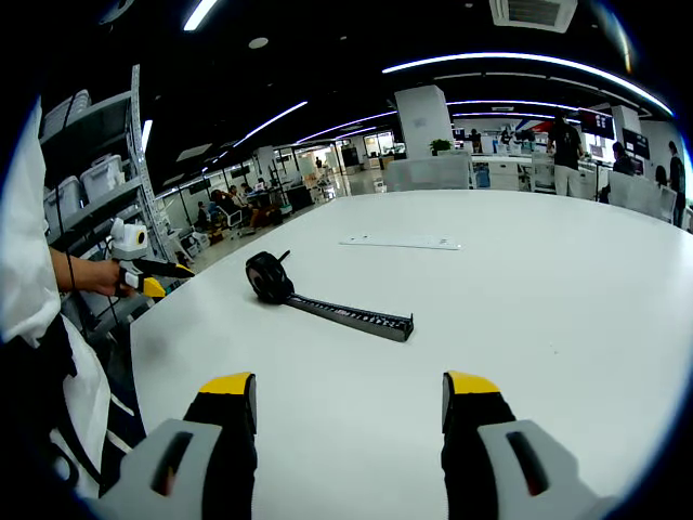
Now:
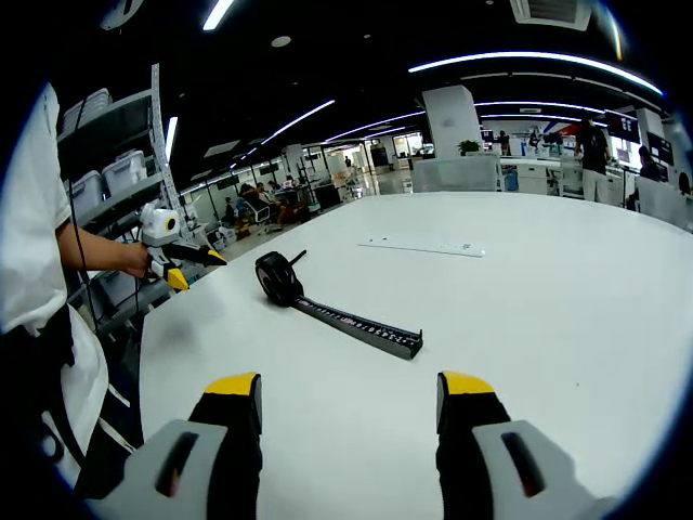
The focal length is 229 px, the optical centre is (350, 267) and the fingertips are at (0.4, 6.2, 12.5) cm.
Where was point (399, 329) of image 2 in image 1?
[391, 316]
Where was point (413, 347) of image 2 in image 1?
[406, 330]
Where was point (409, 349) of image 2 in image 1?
[403, 332]
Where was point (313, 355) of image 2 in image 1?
[312, 346]
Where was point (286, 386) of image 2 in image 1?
[282, 383]
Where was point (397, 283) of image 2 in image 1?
[383, 276]
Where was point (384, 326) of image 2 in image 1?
[377, 314]
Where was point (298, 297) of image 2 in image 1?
[289, 294]
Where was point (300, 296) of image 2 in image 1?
[291, 293]
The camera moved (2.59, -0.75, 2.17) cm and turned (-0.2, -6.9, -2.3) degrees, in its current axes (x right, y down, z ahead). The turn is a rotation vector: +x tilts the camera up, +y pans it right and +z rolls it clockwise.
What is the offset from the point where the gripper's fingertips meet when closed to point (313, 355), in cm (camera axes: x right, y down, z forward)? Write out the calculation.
Match in image 1: (312, 346)
Lens distortion: small
Without the rotation = (312, 346) rotated by (0.2, 6.9, 2.3) degrees = (337, 343)
Disparity in x = 337 - 313 = 24 px
Pixels from centre = 337 - 350 = -13 px
Depth = (focal length * move right - pixels from centre * move ahead) / disparity = (229 * 2.59 - (-13) * 2.17) / 24 = (593.11 - (-28.21)) / 24 = 621.32 / 24 = 25.9 cm
Right of the camera: about -4.5 cm
Down from the camera: about 10.6 cm
From the fingertips = (right, down, depth) - fingertips = (-4.5, 10.6, 25.9) - (0.4, 6.2, 12.5) = (-4.9, 4.4, 13.4) cm
Would the fingertips close on that exact spot? no
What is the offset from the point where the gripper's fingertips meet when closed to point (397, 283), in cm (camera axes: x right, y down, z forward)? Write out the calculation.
Match in image 1: (383, 276)
Lens distortion: too large to triangulate
Depth by eye: about 35.9 cm
Right of the camera = (x - centre x) * depth / focal length = (397 - 350) * 35.9 / 229 = 7.4 cm
Down from the camera = (y - centre y) * depth / focal length = (283 - 267) * 35.9 / 229 = 2.5 cm
From the fingertips = (right, down, depth) - fingertips = (7.4, 2.5, 35.9) - (0.4, 6.2, 12.5) = (7.0, -3.7, 23.4) cm
Would the fingertips close on that exact spot? no
